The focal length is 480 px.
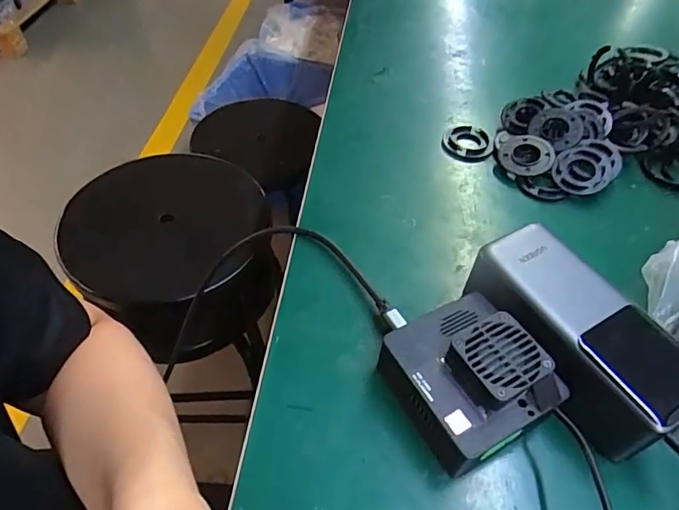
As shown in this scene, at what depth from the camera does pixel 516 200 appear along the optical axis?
0.39 metres

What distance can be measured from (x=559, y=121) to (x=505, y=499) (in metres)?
0.32

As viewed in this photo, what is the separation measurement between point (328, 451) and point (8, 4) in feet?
7.67

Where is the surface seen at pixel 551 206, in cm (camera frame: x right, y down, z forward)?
(17.1, -3.9, 39.2)

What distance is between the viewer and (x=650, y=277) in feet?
1.03

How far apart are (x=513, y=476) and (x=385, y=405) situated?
76 millimetres

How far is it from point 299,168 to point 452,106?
2.010 ft

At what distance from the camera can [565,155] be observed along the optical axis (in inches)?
16.00

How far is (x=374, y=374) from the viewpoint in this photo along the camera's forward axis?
0.29 metres

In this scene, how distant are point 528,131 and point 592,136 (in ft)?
0.17

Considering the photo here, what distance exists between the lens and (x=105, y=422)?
25.5 centimetres

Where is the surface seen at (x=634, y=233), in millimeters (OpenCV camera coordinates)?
(230, -17, 380)

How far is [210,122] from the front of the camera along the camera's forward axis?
1.19 m

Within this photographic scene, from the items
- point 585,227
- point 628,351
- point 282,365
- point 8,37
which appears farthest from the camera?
point 8,37

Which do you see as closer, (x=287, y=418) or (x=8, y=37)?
(x=287, y=418)

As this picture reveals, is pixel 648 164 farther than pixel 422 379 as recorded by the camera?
Yes

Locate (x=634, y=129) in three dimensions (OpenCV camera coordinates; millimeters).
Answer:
(259, -110, 427)

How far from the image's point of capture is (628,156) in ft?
1.39

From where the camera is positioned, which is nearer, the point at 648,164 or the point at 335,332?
the point at 335,332

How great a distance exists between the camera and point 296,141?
107.8 cm

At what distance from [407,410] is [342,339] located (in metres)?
0.06

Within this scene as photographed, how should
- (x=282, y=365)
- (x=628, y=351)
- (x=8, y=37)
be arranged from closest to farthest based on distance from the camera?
(x=628, y=351), (x=282, y=365), (x=8, y=37)

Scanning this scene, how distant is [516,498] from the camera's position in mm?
250
